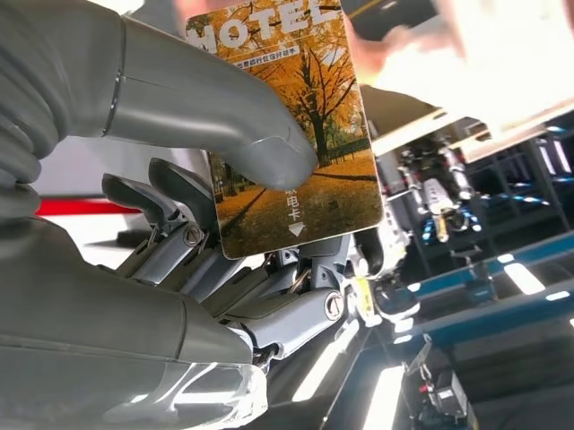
Range to the spot at (360, 252)? Give it in meters. -> 1.74 metres
Please report the distance between the lens and the spot at (361, 293). Give it in meters. -> 1.88 metres
From this vantage point, how far off is the spot at (368, 248)? Give it in meters. -> 1.74 metres
I need to know: is the spot at (383, 129) nearer the camera than the spot at (451, 400) is? Yes or no? -> no
Does the gap between the lens and the spot at (447, 169) exceed 2 metres? Yes or no? -> yes
What is the true 3D distance from the spot at (451, 400) to the spot at (383, 129)? Give it in meters. -> 1.49 metres
Tell me the distance from the viewpoint to the spot at (359, 266). Give it in meters. -> 1.72 metres
